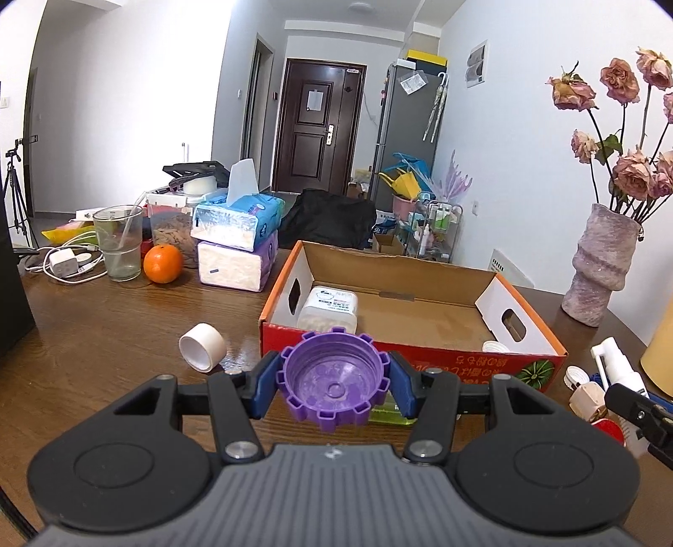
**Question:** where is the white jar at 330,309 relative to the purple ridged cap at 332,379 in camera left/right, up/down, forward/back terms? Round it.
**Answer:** 0.00 m to the left, then 0.01 m up, then 0.21 m forward

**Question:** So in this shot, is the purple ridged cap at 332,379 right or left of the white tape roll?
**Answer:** right

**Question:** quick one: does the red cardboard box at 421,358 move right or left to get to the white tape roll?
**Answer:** left

